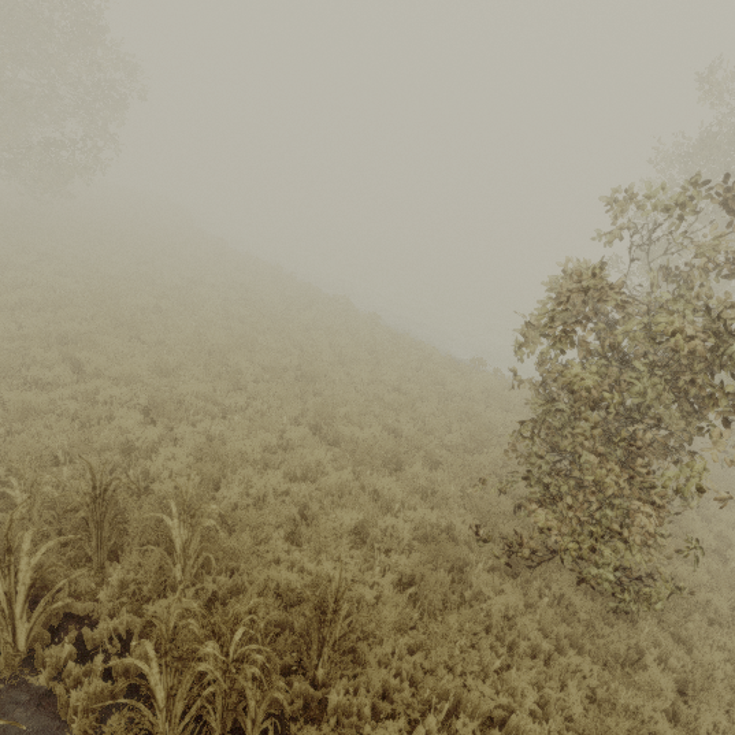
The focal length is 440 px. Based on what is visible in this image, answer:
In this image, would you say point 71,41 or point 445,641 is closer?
point 445,641

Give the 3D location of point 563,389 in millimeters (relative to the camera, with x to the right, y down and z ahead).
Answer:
(3039, 334, 6600)

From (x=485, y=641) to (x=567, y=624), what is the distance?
162 cm

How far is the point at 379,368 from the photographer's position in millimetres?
14031

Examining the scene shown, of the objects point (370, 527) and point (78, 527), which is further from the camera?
point (370, 527)

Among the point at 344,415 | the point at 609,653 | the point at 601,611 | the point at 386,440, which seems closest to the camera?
the point at 609,653

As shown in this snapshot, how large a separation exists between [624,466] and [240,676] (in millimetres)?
5109

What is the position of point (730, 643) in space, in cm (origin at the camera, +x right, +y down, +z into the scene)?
(527, 401, 602)

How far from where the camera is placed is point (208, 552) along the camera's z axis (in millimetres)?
5664

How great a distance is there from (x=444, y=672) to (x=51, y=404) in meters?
8.09

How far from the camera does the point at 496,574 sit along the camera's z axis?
21.7ft

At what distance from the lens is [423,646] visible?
17.9 ft

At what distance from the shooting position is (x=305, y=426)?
999cm

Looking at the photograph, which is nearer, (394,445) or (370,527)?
(370,527)

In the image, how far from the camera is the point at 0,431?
752 cm

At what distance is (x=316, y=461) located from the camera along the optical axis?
27.2 ft

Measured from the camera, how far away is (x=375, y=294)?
2670 cm

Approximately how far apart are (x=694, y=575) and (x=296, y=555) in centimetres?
677

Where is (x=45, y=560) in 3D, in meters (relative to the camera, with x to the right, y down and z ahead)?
(-3.89, 2.35, 5.56)

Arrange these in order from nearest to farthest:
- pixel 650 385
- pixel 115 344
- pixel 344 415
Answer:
pixel 650 385 → pixel 344 415 → pixel 115 344

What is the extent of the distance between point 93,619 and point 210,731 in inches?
76.2
